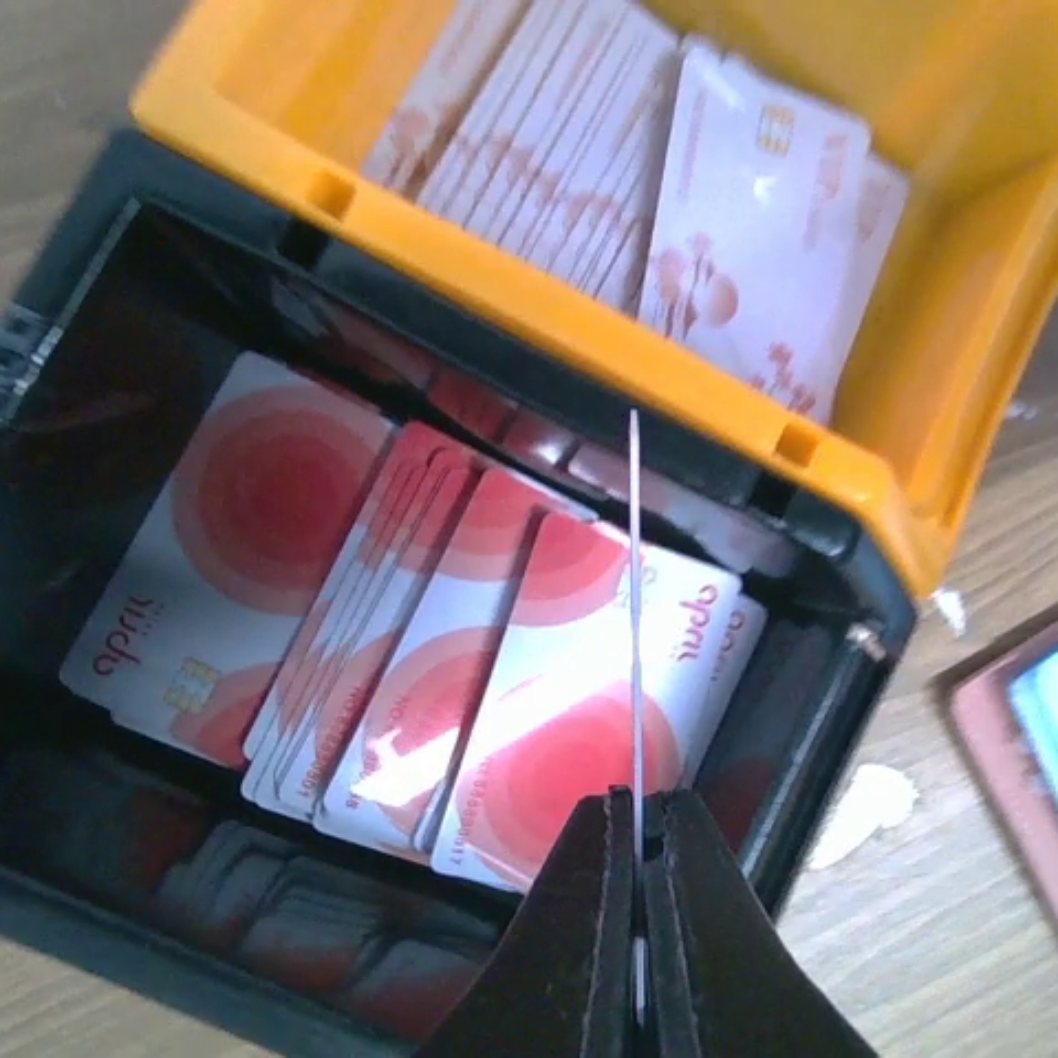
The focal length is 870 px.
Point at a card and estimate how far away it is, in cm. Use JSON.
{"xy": [186, 638], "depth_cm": 19.5}
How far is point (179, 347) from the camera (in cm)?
17.1
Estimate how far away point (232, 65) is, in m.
0.140
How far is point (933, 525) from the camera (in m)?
0.188
